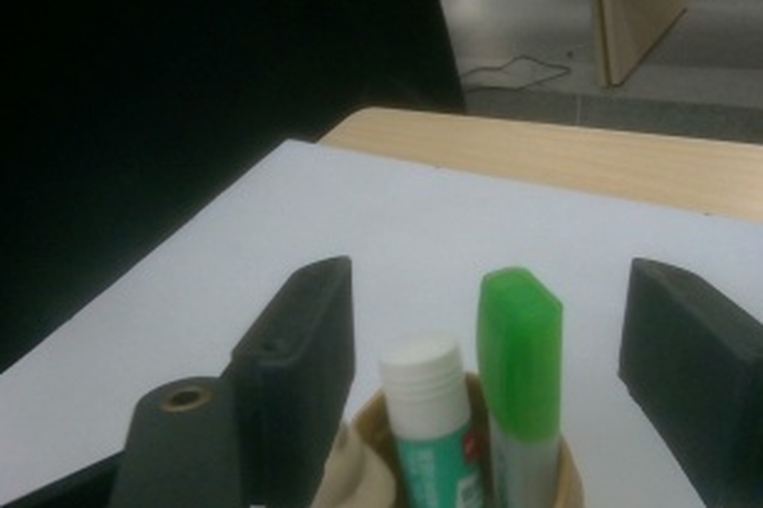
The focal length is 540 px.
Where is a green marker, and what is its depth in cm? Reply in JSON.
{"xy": [518, 390], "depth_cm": 13.6}
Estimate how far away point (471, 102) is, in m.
1.967
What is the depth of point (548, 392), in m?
0.136
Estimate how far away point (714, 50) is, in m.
1.741
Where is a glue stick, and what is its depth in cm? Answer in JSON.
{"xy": [434, 439], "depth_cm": 16.1}
